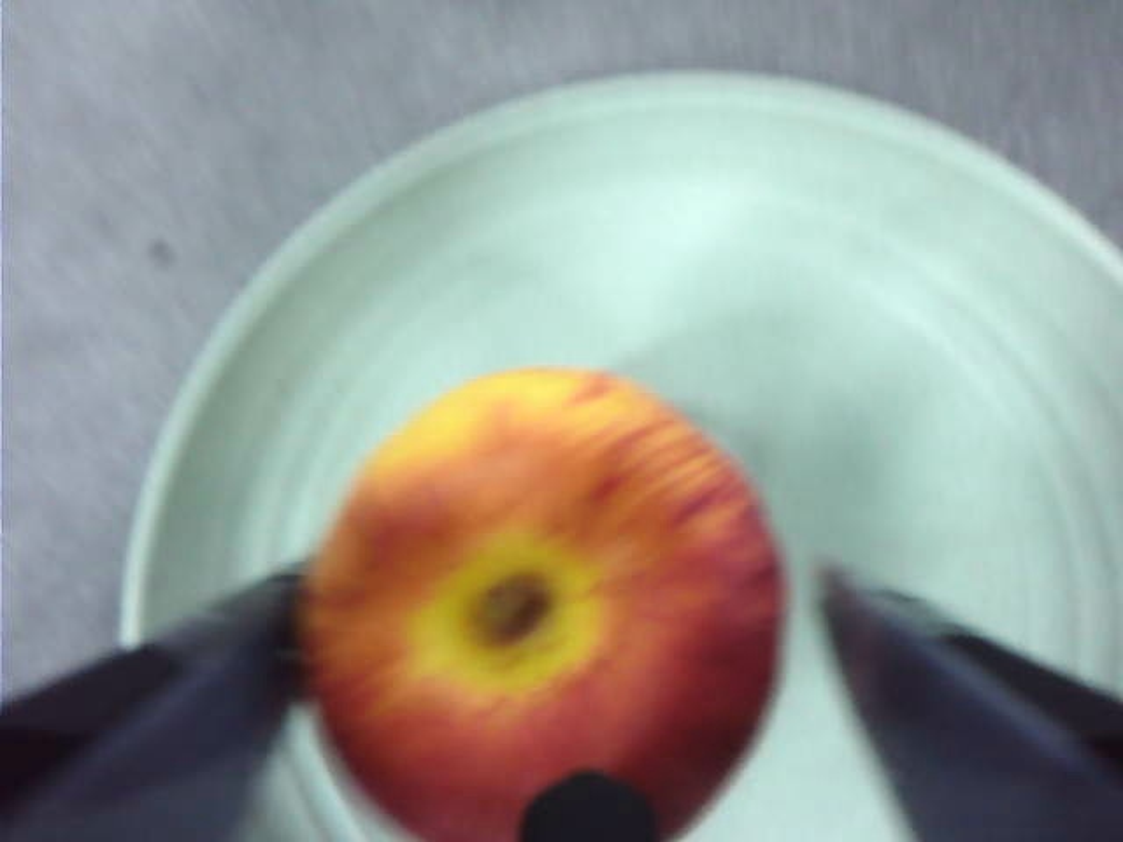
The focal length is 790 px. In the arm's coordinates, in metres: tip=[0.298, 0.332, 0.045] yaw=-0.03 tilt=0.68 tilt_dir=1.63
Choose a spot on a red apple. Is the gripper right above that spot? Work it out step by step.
Red apple: at (543, 597)
Where the gripper would land: (574, 571)
Error right in the picture: about -0.002 m
Error up in the picture: about -0.007 m
Picture right, in the arm's axes = (cos(yaw), sin(yaw)) = (cos(-0.03), sin(-0.03)) = (1.000, -0.030)
Picture up, in the arm's axes = (-sin(yaw), cos(yaw)) = (0.030, 1.000)
Move = error right * picture right + error up * picture up = -0.002 * (1.000, -0.030) + (-0.007) * (0.030, 1.000) = (-0.002, -0.007) m
Goal = tip + move = (0.298, 0.332) + (-0.002, -0.007) = (0.296, 0.325) m
Length of the move = sqrt((-0.002)^2 + (-0.007)^2) = 0.007 m
Lined up (within 0.02 m)? 0.007 < 0.02, so yes
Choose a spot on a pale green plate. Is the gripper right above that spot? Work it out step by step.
Pale green plate: at (843, 314)
Where the gripper would land: (574, 571)
Error right in the picture: about 0.055 m
Error up in the picture: about 0.057 m
Picture right, in the arm's axes = (cos(yaw), sin(yaw)) = (cos(-0.03), sin(-0.03)) = (1.000, -0.030)
Picture up, in the arm's axes = (-sin(yaw), cos(yaw)) = (0.030, 1.000)
Move = error right * picture right + error up * picture up = 0.055 * (1.000, -0.030) + 0.057 * (0.030, 1.000) = (0.057, 0.055) m
Goal = tip + move = (0.298, 0.332) + (0.057, 0.055) = (0.355, 0.387) m
Length of the move = sqrt(0.057^2 + 0.055^2) = 0.079 m
Lined up (within 0.02 m)? 0.079 >= 0.02, so no
